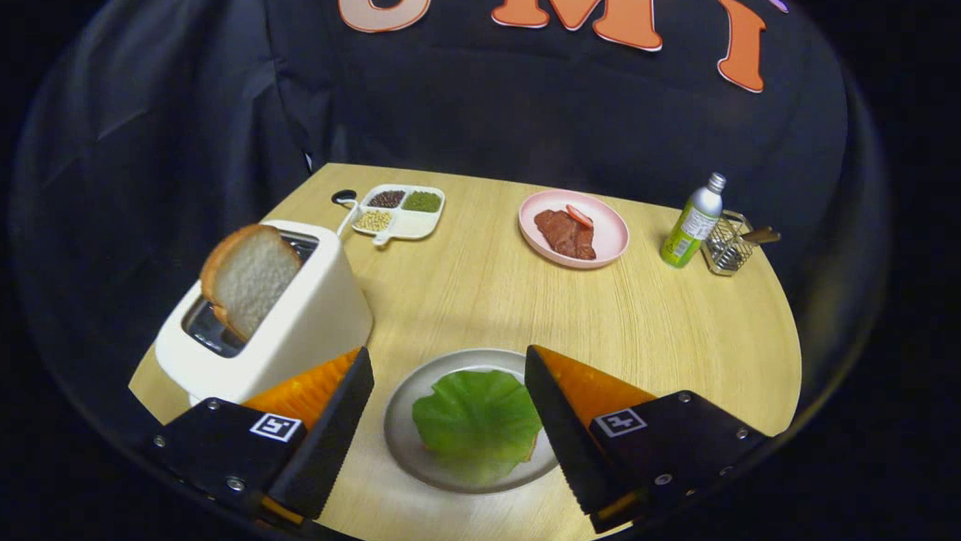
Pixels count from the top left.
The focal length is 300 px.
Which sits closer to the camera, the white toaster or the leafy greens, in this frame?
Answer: The white toaster.
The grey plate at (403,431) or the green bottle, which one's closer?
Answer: The grey plate is closer to the camera.
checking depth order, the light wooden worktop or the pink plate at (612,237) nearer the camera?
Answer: Pretty sure it's the light wooden worktop.
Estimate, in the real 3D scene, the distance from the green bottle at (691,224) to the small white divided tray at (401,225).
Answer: That's roughly 19.1in.
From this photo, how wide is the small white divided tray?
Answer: That'd be about 6.5in.
